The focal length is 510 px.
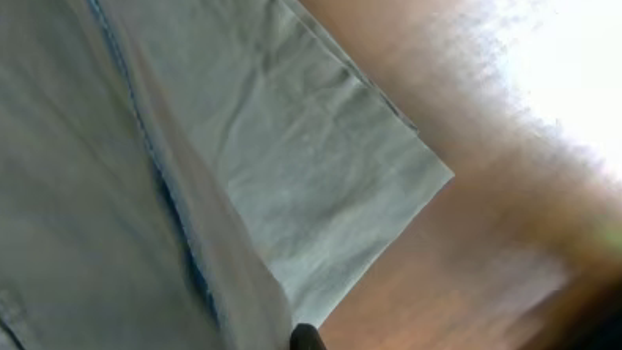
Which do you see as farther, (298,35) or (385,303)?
(385,303)

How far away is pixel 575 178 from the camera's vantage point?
0.285m

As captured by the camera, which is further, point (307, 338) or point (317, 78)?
point (317, 78)

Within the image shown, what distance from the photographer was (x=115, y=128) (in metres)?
0.221

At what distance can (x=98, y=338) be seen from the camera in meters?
0.246

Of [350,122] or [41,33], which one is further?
[350,122]

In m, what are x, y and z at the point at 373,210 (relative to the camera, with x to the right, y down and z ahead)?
(0.031, 0.018, 0.262)

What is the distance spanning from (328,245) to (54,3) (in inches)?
6.57

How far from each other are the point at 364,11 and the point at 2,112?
0.166 metres

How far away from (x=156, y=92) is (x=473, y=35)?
15.1cm

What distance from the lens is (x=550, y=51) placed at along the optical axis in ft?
0.846

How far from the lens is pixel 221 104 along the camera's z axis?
0.762 feet

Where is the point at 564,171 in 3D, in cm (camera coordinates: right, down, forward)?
(13.6, -0.2, 28.2)

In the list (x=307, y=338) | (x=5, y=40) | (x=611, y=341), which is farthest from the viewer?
(x=611, y=341)

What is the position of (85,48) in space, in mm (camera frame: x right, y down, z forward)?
(-96, -54, 211)

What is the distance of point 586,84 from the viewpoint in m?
0.268

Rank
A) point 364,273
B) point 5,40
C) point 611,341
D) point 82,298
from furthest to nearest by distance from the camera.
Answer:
1. point 611,341
2. point 364,273
3. point 82,298
4. point 5,40

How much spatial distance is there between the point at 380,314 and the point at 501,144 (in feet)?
0.369

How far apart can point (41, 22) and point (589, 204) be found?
0.956ft

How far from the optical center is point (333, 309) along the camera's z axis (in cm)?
27.9

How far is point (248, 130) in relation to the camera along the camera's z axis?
0.238 meters

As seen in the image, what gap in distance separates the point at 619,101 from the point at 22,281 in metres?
0.313

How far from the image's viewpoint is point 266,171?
9.65 inches
